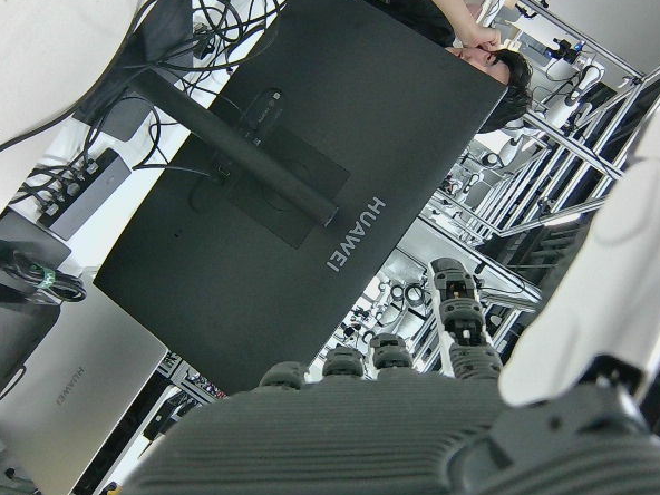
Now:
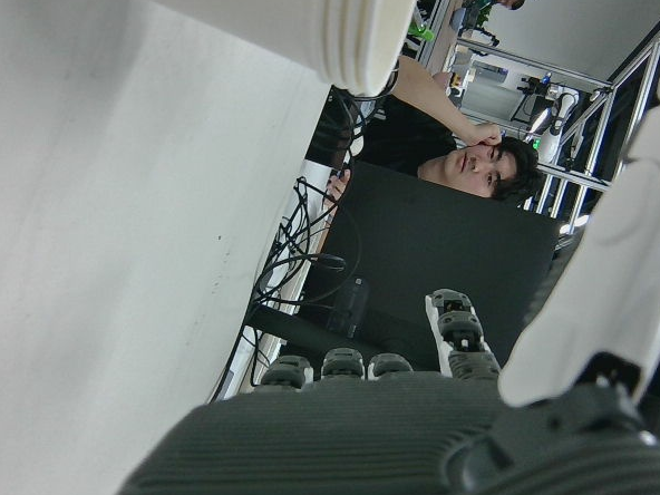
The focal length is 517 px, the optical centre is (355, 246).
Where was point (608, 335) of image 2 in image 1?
moved
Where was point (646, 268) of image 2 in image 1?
moved
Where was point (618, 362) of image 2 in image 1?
on the gripper
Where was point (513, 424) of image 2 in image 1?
on the gripper
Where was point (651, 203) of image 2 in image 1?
moved
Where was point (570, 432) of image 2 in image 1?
on the gripper
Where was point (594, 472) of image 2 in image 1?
on the gripper
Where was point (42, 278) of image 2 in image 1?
out of view
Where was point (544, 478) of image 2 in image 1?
on the gripper
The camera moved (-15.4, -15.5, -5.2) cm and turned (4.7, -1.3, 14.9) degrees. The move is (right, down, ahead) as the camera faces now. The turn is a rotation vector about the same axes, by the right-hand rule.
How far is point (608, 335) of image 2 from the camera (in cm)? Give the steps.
Same point in image 1: it moved, so can't triangulate
Estimated depth ≈ 8.2 cm
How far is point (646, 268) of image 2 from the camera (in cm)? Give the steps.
Same point in image 1: it moved, so can't triangulate
Estimated depth ≈ 8.1 cm
